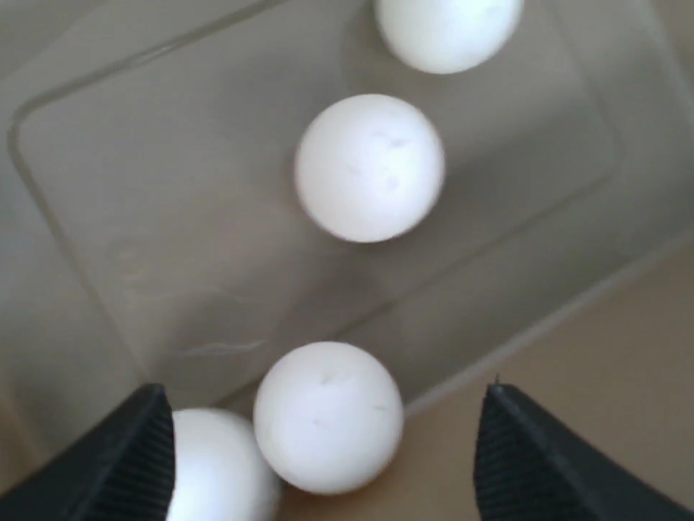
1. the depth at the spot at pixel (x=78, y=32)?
It's roughly 18 cm from the lens.
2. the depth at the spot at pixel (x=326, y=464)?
It's roughly 16 cm from the lens.
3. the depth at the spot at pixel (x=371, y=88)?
It's roughly 21 cm from the lens.
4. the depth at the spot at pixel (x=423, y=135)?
It's roughly 18 cm from the lens.
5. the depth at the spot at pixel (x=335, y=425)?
It's roughly 16 cm from the lens.
